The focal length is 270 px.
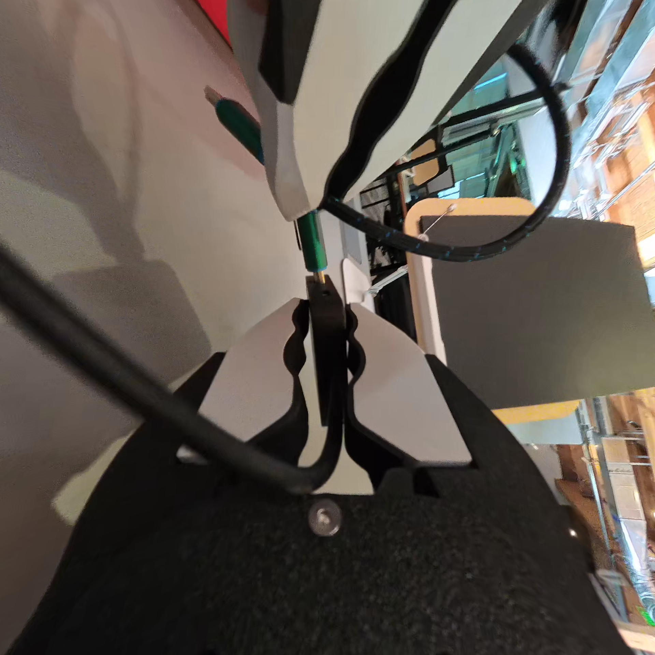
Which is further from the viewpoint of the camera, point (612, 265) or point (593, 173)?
point (593, 173)

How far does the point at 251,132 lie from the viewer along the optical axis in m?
0.107

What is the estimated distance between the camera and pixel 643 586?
366.0 cm

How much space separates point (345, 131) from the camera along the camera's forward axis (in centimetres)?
8.5

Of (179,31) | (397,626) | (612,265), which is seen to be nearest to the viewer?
(397,626)

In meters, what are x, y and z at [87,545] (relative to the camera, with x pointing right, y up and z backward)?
(-0.042, -0.038, -0.048)

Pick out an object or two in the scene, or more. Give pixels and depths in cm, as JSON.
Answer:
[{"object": "wood-edged dark panel", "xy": [531, 311], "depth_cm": 41.0}, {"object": "green plug", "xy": [314, 244], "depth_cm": 12.2}, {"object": "switch", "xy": [324, 319], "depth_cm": 10.4}]

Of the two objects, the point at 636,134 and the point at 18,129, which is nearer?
the point at 18,129

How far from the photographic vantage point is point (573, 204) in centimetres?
406.0

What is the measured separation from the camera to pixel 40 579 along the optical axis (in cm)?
9.9

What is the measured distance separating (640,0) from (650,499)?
6.284 meters

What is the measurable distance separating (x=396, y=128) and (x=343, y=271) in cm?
36.7

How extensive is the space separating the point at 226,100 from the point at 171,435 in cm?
12.1

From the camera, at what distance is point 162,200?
0.168m

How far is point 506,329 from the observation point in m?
0.397

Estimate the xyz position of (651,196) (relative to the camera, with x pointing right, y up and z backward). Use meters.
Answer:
(4.151, 1.681, -3.522)

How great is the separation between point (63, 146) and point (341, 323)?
0.497ft

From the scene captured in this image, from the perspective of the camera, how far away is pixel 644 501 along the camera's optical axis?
410.7 centimetres
